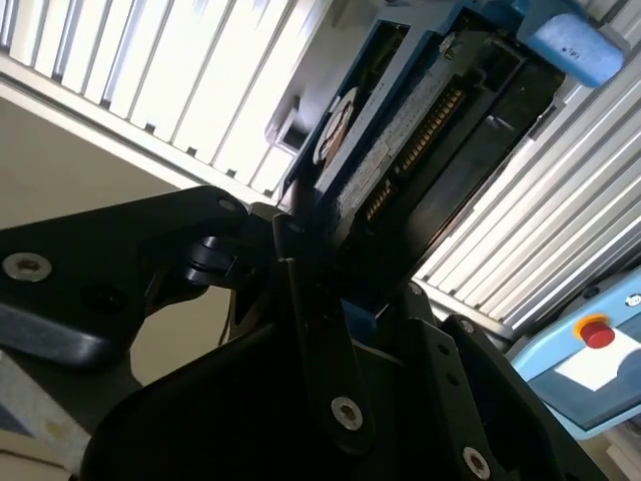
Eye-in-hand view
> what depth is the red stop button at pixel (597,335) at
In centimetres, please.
~40 centimetres
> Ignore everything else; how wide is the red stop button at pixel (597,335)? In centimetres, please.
~3 centimetres
